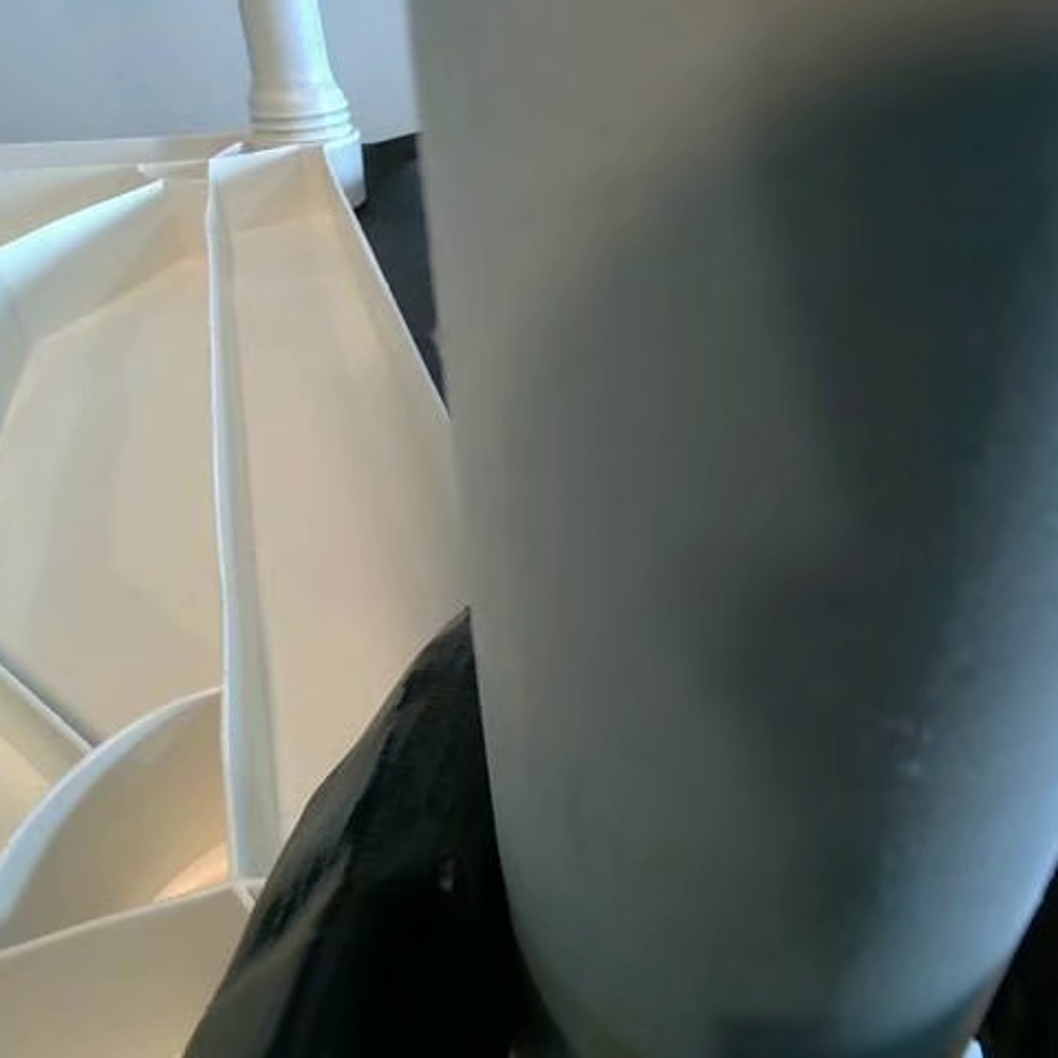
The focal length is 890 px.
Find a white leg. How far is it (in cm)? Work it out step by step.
Pixel: (298, 100)
Endpoints: (251, 106), (345, 98)
Span in the image = sqrt((345 - 251)^2 + (106 - 98)^2) = 94 px
Physical span: about 4.3 cm
Distance = focal length * physical span / span in the image = 890 * 4.3 / 94 = 40.7 cm
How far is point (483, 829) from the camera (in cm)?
6.0
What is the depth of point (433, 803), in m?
0.06
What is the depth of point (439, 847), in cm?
5.8
